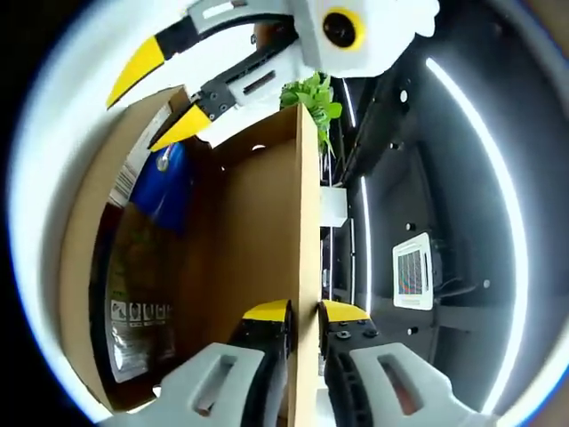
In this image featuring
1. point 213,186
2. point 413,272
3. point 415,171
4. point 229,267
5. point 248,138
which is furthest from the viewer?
point 415,171

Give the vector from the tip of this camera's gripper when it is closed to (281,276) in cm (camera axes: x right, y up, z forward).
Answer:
(-2.4, 1.1, 0.8)

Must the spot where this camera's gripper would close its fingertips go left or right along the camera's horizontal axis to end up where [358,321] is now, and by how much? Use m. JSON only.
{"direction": "right", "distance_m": 0.018}

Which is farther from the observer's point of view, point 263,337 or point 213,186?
point 213,186

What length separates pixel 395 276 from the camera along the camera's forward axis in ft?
8.415

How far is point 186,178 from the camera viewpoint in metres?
0.213

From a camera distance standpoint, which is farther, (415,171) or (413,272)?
(415,171)

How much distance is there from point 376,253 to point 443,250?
5.720 ft

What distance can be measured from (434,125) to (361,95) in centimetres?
292.8

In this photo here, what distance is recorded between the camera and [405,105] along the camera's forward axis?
2.449 metres

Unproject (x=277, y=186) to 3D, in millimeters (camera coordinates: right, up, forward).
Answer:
(-20, 28, 173)

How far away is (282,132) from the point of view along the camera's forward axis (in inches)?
7.56

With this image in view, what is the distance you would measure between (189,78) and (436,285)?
2642 mm

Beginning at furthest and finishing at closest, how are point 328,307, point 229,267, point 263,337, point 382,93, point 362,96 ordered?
point 362,96 > point 382,93 > point 229,267 > point 328,307 > point 263,337

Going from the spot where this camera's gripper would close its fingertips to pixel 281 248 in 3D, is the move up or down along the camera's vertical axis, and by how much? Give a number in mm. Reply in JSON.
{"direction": "up", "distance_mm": 30}

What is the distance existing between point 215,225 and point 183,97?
14.6 centimetres

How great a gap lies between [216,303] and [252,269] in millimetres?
54

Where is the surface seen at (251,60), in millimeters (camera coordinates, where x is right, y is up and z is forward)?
(-33, 108, 93)

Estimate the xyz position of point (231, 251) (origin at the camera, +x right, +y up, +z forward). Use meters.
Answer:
(-0.063, -0.033, 0.167)

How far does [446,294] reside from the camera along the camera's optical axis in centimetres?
151.2

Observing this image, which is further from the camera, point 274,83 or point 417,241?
point 417,241

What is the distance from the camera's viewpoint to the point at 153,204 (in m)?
0.154

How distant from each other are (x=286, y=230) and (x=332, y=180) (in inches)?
238.30

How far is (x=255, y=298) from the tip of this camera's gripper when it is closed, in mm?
48

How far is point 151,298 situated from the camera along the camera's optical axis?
137 mm

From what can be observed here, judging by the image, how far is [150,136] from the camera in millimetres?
124

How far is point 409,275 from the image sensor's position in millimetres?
2215
